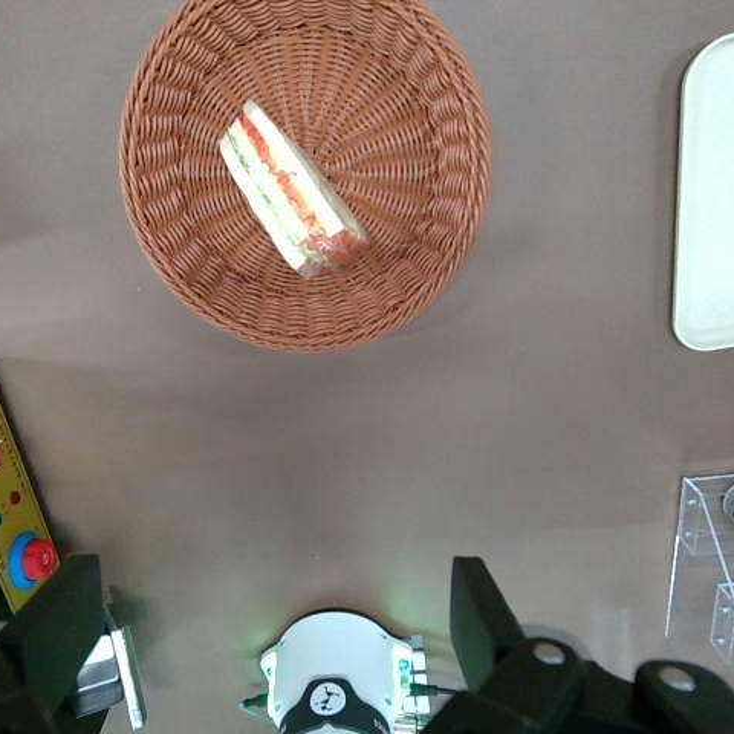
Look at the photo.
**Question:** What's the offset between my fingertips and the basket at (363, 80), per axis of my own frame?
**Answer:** right 4.4 cm, up 23.3 cm and forward 35.1 cm

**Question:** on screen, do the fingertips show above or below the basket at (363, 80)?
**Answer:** below

